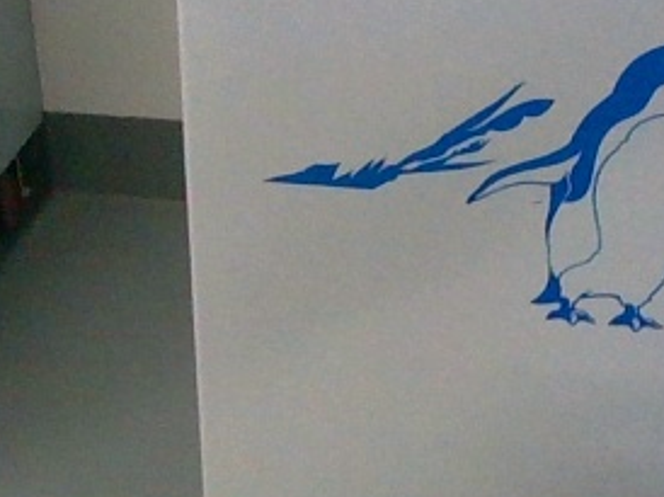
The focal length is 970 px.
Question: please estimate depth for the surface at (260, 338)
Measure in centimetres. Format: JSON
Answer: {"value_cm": 43.8}

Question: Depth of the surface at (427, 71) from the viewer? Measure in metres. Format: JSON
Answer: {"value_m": 0.355}

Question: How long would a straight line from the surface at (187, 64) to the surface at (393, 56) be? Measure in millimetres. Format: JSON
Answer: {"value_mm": 79}

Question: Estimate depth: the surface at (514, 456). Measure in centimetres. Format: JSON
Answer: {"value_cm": 45.1}

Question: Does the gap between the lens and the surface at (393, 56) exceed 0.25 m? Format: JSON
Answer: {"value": true}

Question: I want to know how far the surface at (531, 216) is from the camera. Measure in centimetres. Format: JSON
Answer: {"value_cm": 38.1}

